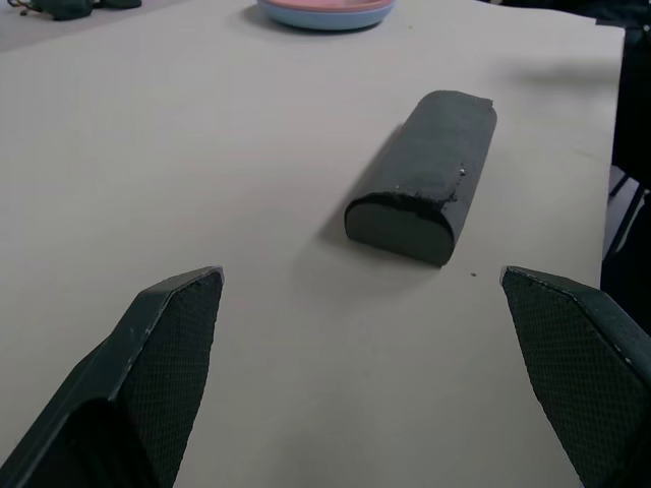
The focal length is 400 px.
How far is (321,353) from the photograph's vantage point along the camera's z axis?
0.531ft

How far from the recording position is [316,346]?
0.164 m

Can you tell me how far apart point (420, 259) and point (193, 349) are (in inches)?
5.75

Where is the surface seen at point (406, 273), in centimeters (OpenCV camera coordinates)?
(3.9, 1.4, 19.8)

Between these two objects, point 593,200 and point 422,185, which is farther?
point 593,200

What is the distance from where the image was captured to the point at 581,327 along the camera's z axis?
0.228 feet

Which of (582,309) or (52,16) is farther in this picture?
(52,16)

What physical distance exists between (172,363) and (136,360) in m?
0.011

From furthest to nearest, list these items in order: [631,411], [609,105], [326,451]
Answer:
[609,105], [326,451], [631,411]

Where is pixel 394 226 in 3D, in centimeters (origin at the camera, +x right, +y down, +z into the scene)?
(3.3, -0.9, 19.6)

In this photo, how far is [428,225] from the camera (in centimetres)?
18.7

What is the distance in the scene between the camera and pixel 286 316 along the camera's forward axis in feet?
0.576

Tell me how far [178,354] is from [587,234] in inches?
9.26

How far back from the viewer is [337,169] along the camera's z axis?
26.2cm

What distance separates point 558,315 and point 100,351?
8.1 cm

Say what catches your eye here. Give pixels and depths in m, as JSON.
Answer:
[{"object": "case", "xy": [423, 177], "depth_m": 0.203}]

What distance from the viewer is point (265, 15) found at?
536mm

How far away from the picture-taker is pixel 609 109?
35.6cm
